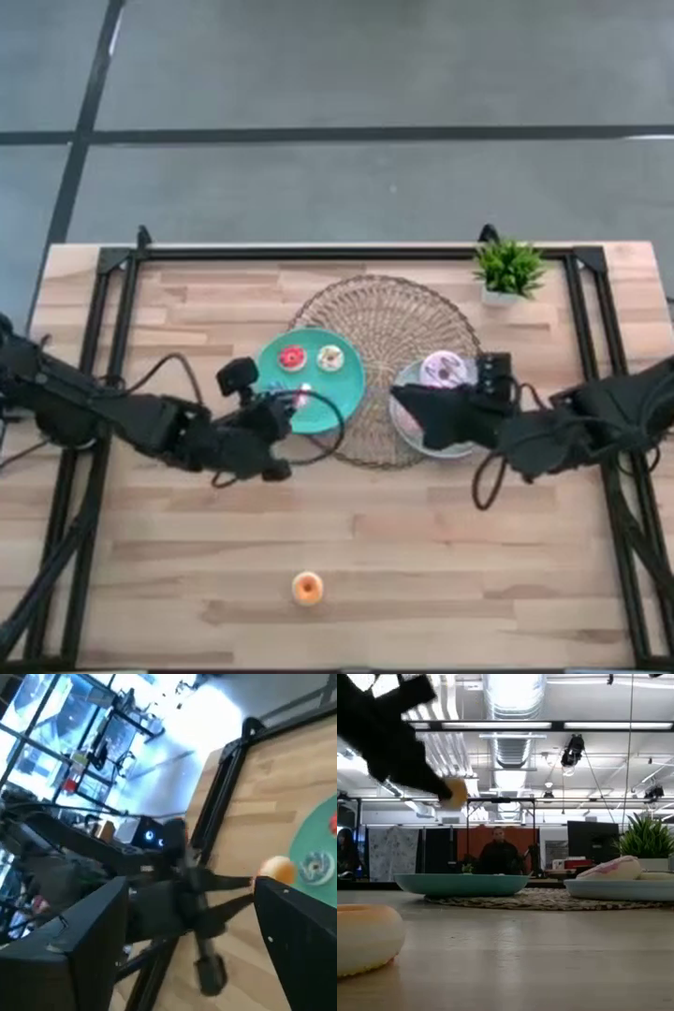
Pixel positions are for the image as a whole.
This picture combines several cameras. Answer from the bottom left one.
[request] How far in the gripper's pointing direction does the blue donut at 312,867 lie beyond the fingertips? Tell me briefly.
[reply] 11.0 inches.
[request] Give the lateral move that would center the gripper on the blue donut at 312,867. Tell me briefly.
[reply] 7.3 inches right, more or less.
